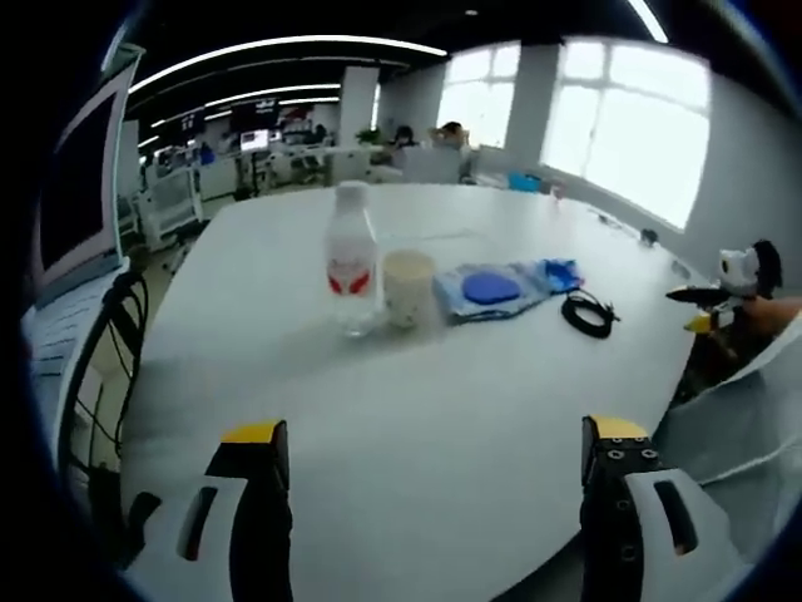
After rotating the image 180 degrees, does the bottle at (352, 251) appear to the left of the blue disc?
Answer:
no
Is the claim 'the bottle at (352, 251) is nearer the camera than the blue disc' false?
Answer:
no
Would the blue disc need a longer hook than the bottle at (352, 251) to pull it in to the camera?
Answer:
yes
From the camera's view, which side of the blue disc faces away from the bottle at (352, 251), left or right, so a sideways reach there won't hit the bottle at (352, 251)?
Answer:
right
